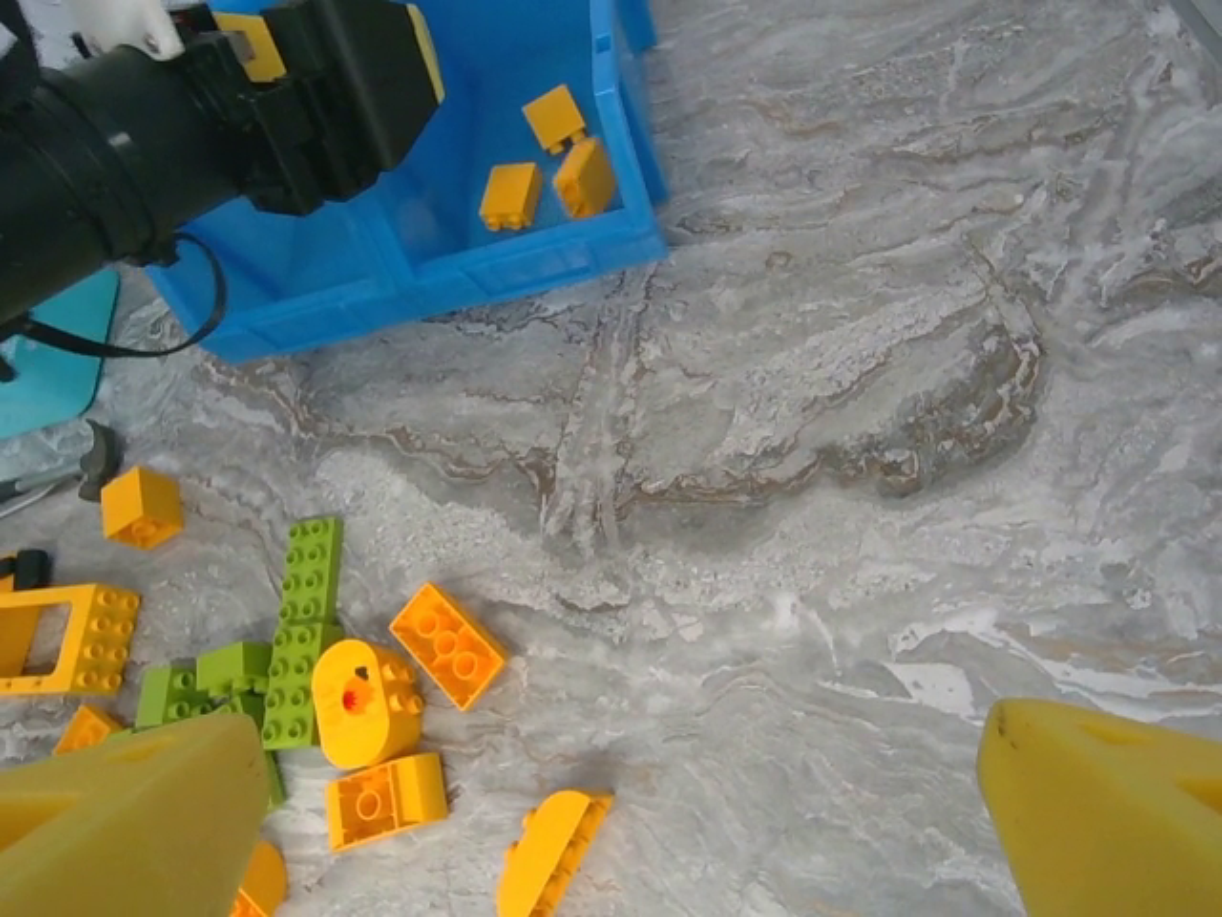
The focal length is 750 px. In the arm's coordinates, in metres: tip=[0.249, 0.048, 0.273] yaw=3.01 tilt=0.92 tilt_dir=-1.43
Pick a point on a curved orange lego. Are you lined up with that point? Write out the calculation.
Curved orange lego: at (550, 856)
Going straight down, the gripper lands at: (826, 781)
Offset right in the image ≈ -0.112 m
Offset up in the image ≈ -0.027 m
Image right, in the arm's axes = (cos(yaw), sin(yaw)) = (cos(3.01), sin(3.01)) = (-0.991, 0.131)
Image up, in the arm's axes = (-sin(yaw), cos(yaw)) = (-0.131, -0.991)
Move = offset right × image right + offset up × image up = -0.112 × (-0.991, 0.131) + (-0.027) × (-0.131, -0.991) = (0.115, 0.012) m
Target = tip + move = (0.249, 0.048) + (0.115, 0.012) = (0.364, 0.060) m
Length of the move = √(0.115² + 0.012²) = 0.116 m
Lined up (within 0.02 m)? 0.116 ≥ 0.02, so no
